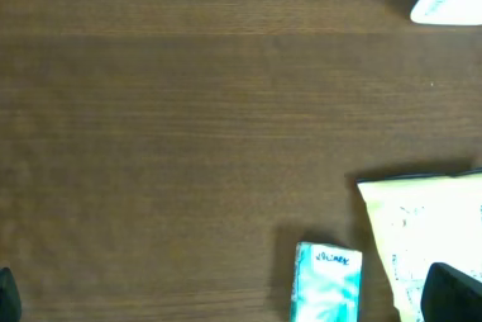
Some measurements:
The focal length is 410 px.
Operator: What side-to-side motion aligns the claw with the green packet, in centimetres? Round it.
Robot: right by 8 cm
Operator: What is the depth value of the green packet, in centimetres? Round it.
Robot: 34 cm
